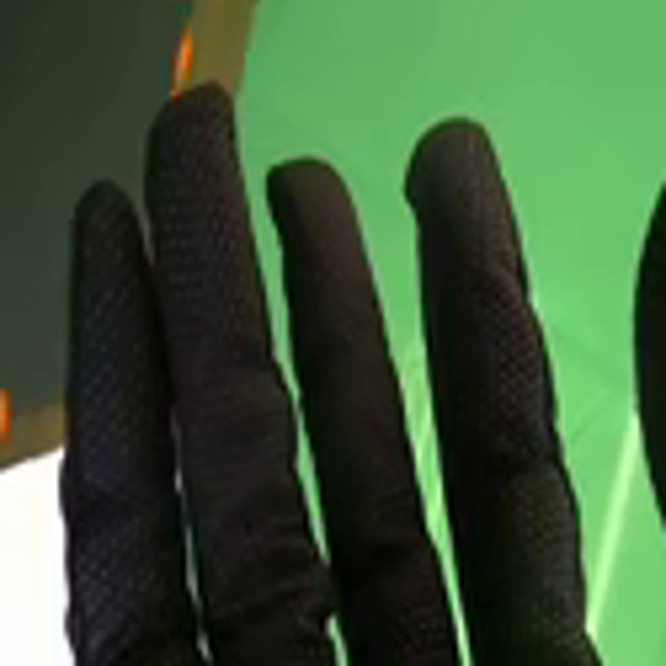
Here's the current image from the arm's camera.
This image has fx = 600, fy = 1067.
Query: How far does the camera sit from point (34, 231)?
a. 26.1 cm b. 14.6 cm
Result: a.
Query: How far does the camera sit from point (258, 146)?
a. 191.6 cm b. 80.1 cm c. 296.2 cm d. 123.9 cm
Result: b.
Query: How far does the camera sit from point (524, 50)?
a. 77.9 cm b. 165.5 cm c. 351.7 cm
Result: a.
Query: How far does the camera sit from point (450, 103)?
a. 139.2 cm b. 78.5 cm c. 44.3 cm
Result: b.
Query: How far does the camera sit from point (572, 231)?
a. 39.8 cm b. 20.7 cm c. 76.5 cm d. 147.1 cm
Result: c.
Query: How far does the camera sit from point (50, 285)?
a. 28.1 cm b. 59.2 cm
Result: a.
